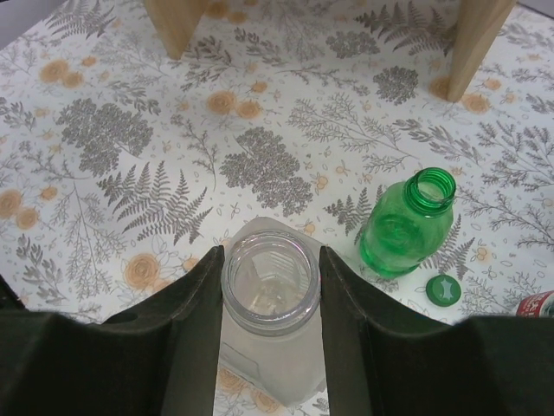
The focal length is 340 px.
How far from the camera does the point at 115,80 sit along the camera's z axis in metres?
0.493

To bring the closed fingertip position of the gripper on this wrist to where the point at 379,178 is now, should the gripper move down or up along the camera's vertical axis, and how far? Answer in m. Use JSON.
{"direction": "up", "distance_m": 0.057}

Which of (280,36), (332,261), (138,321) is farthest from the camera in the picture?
(280,36)

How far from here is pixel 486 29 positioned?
323mm

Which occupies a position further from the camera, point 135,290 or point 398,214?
point 135,290

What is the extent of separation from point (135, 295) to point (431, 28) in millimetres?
514

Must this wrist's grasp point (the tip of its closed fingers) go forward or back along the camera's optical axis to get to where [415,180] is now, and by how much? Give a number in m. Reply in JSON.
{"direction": "forward", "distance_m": 0.069}

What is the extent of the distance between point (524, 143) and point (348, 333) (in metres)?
0.414

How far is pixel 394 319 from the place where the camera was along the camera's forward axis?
7.3 centimetres

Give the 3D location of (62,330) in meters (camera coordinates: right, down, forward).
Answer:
(-0.026, 0.014, 0.040)

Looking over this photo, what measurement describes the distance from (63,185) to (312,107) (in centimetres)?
33.4

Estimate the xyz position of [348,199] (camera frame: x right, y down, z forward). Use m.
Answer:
(0.080, -0.014, 0.384)

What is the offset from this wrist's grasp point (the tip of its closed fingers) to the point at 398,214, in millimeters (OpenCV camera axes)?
(87, -17, 90)

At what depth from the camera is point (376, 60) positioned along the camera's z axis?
1.494ft

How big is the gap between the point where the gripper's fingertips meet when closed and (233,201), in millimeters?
256

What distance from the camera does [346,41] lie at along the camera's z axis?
0.474 metres

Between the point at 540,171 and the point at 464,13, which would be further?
the point at 464,13

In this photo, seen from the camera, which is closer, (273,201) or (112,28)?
(273,201)

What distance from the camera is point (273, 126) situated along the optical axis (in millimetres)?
432

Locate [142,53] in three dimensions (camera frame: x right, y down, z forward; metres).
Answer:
(-0.203, -0.238, 0.507)

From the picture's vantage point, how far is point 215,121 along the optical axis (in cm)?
44.4

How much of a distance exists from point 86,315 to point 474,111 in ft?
1.660

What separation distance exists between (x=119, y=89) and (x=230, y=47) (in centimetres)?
17.1

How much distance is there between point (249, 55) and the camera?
48.3 cm

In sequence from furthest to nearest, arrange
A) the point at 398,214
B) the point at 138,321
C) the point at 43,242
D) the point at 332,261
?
the point at 43,242 > the point at 398,214 > the point at 332,261 > the point at 138,321

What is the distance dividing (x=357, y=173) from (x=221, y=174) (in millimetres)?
162

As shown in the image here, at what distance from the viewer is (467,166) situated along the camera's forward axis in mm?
383
